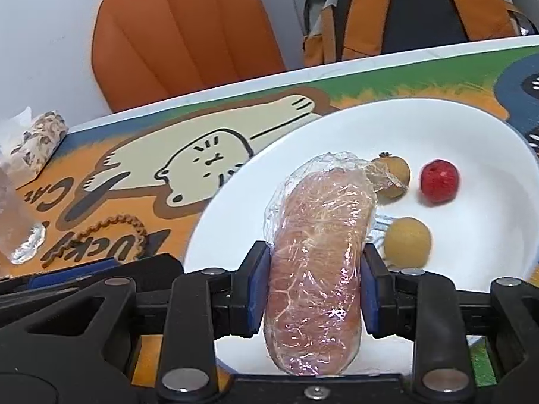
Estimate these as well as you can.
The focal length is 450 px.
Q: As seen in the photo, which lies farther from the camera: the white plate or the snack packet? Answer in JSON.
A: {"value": "snack packet"}
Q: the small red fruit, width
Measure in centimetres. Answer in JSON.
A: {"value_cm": 2.4}
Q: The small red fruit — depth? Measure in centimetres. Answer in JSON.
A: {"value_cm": 25.1}
